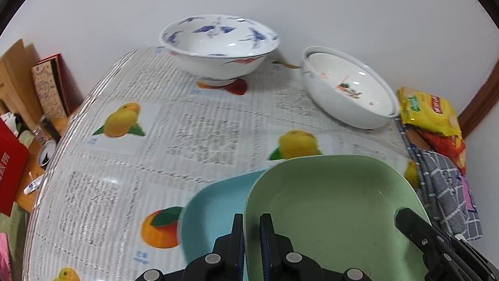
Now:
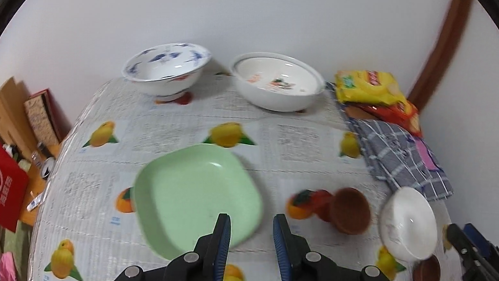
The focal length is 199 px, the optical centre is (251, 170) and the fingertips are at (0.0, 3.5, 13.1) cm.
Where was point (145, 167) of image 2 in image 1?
[201, 191]
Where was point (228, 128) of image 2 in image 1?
[299, 139]
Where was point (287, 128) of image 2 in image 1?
[361, 148]
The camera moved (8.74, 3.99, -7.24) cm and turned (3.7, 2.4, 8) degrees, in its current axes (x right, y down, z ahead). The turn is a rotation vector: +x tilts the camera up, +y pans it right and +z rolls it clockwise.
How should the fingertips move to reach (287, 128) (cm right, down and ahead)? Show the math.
In image 1: (361, 148)
Lens distortion: too large to triangulate
Depth by eye ≈ 35.7 cm
Right of the camera ≈ 6.6 cm
Down from the camera ≈ -7.8 cm
From the fingertips = (right, down, depth) − fingertips = (6.6, -7.8, 35.7) − (0.0, 3.5, 13.1) = (6.6, -11.3, 22.6) cm
Between the fingers? no
